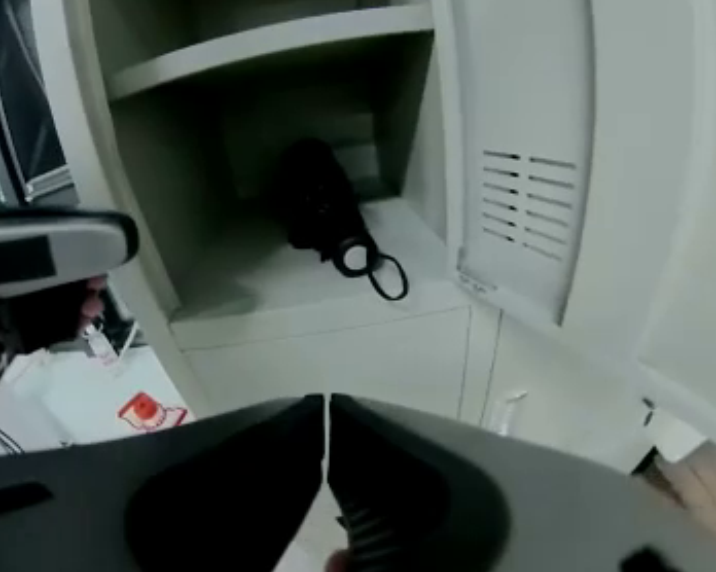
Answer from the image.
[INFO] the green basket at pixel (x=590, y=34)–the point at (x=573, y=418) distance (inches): Not in frame.
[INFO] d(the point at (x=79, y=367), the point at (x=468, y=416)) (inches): 58.9
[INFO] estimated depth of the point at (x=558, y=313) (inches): 6.9
